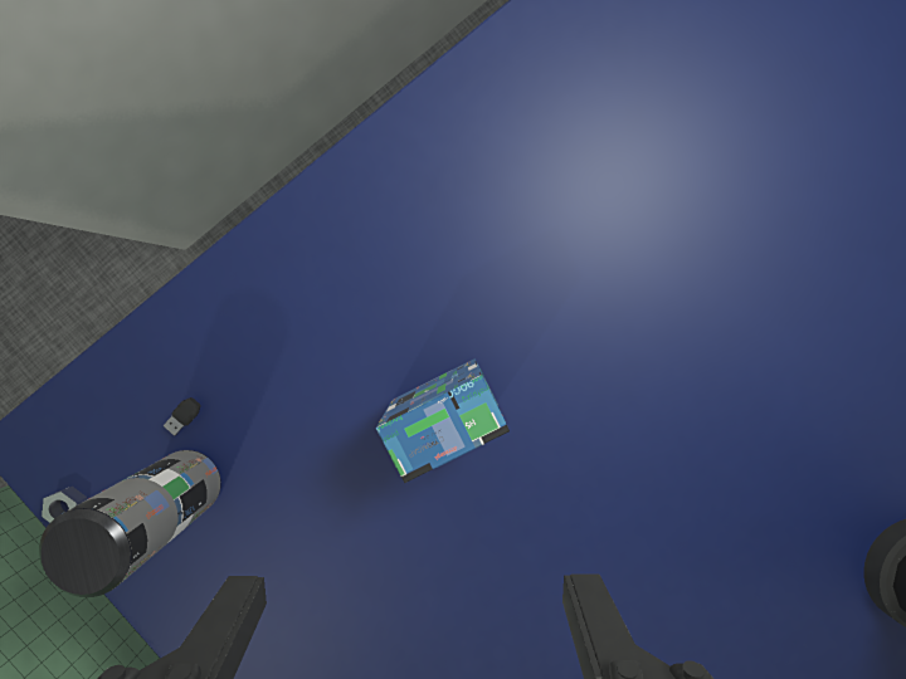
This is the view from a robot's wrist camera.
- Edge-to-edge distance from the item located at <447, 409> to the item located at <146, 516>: 151 mm
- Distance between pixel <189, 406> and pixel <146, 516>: 111 mm
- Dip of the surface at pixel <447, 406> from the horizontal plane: 0 degrees
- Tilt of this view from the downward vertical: 4 degrees
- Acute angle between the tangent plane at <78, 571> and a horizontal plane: 0 degrees
